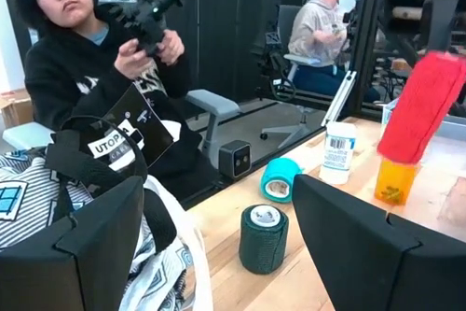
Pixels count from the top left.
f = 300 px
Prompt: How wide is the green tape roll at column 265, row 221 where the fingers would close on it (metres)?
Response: About 0.043m

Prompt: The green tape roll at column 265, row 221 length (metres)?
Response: About 0.067m

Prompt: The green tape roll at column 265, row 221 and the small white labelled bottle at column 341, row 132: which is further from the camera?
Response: The small white labelled bottle

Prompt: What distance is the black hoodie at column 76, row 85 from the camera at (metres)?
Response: About 0.656m

